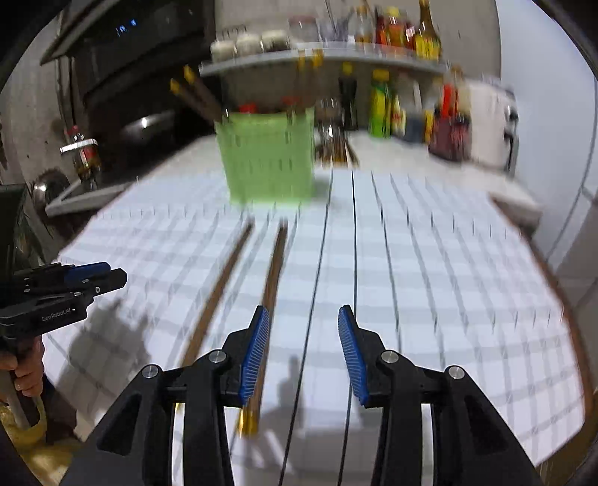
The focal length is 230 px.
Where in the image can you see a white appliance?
(493, 123)

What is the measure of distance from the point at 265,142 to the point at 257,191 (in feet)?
0.27

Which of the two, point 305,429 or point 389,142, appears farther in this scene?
point 389,142

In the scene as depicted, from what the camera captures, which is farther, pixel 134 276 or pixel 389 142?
pixel 389 142

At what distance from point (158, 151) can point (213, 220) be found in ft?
1.99

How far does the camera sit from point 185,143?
2.496 ft

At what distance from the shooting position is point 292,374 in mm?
164

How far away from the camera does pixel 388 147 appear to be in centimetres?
58.1

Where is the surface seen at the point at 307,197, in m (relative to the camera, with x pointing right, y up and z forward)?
(0.007, 0.089, 0.342)

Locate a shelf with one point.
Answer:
(336, 54)

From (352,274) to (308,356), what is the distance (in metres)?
0.10

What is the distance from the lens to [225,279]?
23.8 cm

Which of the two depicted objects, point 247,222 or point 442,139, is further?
point 442,139

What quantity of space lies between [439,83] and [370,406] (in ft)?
2.78

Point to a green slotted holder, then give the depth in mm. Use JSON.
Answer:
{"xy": [268, 160], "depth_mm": 303}

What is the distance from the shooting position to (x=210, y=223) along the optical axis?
32.0 centimetres

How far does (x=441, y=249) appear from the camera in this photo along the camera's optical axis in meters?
0.26

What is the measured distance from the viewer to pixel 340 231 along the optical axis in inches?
11.51

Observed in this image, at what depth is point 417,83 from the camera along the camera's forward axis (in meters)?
0.50

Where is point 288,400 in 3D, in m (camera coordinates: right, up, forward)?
(-0.010, -0.109, 0.148)
